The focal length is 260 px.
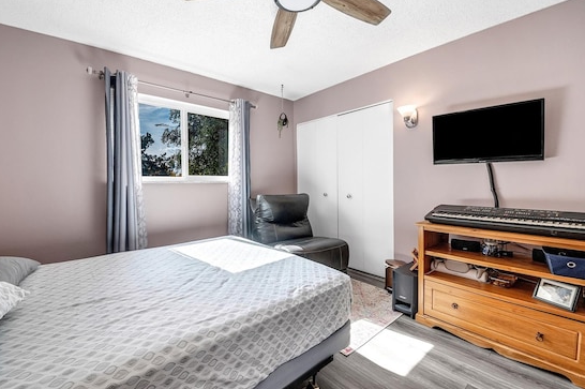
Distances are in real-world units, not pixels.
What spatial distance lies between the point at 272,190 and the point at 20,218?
2770 mm

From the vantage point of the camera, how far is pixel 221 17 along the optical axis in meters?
2.06

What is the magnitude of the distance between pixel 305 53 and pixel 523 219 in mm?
2324

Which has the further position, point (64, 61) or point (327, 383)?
point (64, 61)

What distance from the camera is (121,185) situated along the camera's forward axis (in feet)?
8.06

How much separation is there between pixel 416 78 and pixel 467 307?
7.30ft

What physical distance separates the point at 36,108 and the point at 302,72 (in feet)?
8.81

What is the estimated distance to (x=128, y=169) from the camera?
251cm

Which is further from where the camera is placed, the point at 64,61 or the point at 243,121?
the point at 243,121

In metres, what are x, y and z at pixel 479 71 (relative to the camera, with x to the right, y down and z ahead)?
(1.68, -1.12, 2.48)

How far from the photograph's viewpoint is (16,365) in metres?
0.77

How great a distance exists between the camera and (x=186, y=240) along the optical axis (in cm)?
310

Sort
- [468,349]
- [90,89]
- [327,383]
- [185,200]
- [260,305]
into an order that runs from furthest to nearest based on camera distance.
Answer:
1. [185,200]
2. [90,89]
3. [468,349]
4. [327,383]
5. [260,305]

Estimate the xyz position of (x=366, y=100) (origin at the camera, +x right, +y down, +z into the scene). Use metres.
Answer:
(0.91, -1.18, 3.32)

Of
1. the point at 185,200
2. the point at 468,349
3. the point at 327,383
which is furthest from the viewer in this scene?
the point at 185,200

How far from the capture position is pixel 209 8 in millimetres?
1928

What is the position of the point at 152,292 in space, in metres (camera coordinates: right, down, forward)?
(-0.73, 0.51, 1.34)

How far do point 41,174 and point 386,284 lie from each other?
3.50 m

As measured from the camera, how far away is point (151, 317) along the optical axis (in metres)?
1.08

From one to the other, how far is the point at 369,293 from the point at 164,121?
3.01m

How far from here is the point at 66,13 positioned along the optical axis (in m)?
1.90

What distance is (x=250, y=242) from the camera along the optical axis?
241 centimetres
